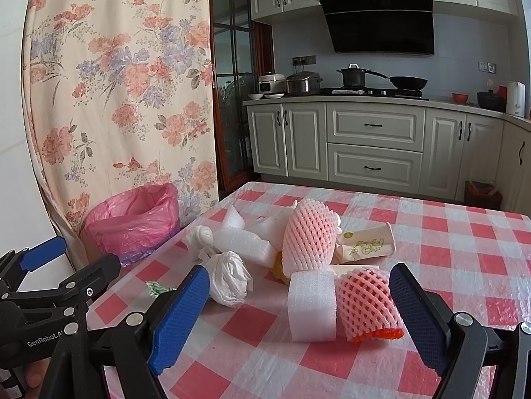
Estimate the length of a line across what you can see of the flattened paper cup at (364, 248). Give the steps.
Actual span ≈ 4.6 cm
Opposite edges: (361, 230), (366, 259)
Span in the image = √((366 − 361)² + (259 − 230)²) = 29 px
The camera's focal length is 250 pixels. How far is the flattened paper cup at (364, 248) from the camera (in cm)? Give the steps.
Distance from the camera = focal length × actual span ÷ span in the image = 250 × 4.6 ÷ 29 = 39.7 cm
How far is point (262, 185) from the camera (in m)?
0.716
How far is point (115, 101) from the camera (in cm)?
54.0
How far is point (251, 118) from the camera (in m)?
2.141
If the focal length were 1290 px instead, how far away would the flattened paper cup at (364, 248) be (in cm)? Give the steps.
Distance from the camera = focal length × actual span ÷ span in the image = 1290 × 4.6 ÷ 29 = 204.6 cm
